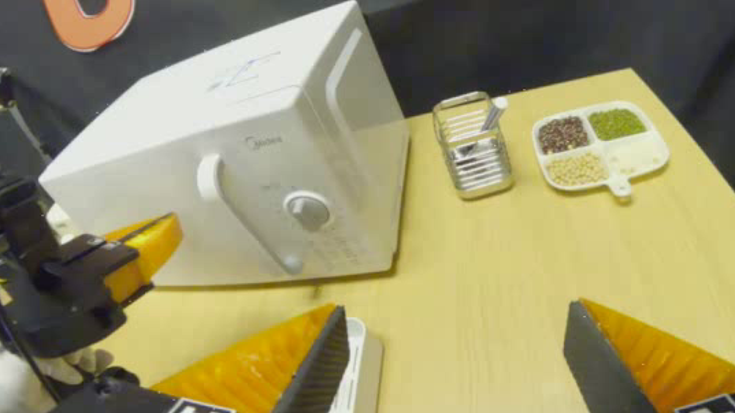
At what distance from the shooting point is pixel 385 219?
0.48 m

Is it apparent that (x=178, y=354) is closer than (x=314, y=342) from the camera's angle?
No

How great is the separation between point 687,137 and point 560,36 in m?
0.38

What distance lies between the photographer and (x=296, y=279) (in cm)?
53.8

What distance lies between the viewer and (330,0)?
74.2cm

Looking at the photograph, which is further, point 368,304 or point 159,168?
point 368,304

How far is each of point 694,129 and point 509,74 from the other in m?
0.47

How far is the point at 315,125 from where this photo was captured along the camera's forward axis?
0.36 m

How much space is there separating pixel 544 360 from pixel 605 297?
89 mm

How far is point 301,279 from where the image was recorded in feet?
1.75

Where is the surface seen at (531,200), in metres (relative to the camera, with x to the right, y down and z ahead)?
(0.191, -0.005, 0.488)

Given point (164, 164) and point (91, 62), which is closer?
point (164, 164)

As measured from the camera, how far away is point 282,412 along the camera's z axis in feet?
0.32

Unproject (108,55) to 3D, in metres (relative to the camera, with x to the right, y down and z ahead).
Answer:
(-0.635, -0.365, 0.850)

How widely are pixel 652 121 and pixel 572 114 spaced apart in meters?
0.12

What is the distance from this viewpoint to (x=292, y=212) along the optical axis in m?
0.41

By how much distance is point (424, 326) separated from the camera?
0.42m

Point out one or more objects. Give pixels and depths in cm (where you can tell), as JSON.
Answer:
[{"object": "pale wooden tabletop", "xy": [516, 296], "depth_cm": 40.1}, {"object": "wire cutlery holder", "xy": [472, 145]}]
